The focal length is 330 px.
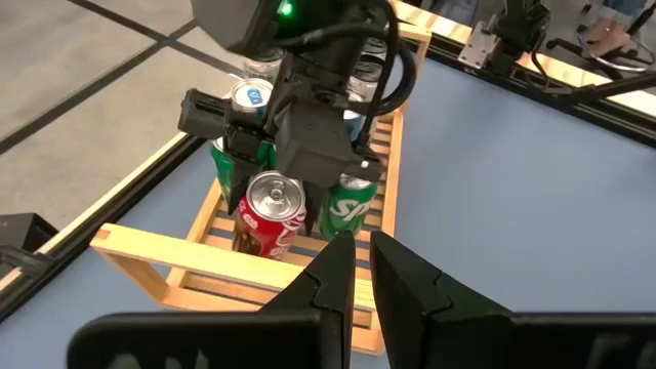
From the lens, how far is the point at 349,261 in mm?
82

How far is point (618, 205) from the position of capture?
53.9 centimetres

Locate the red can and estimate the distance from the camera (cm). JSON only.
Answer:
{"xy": [269, 214], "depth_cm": 30.3}

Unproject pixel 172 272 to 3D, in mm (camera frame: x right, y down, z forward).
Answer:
(-186, 100, 388)

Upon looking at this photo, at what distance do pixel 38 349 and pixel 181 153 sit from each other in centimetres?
27.8

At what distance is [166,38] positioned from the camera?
2099 mm

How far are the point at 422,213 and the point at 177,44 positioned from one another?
214.9cm

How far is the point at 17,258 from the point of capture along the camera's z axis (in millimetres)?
364

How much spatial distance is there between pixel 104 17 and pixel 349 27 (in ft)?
8.708

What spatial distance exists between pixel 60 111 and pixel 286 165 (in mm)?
1993

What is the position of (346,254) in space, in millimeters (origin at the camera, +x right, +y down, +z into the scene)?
(4, 18, 86)

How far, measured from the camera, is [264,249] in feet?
1.073

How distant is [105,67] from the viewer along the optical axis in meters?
1.886

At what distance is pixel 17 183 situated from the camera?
4.594 feet

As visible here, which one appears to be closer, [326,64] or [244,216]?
[326,64]

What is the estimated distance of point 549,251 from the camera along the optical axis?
0.474m

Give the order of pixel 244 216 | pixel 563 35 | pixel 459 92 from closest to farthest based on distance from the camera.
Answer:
1. pixel 244 216
2. pixel 459 92
3. pixel 563 35

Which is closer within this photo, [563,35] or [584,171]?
[584,171]
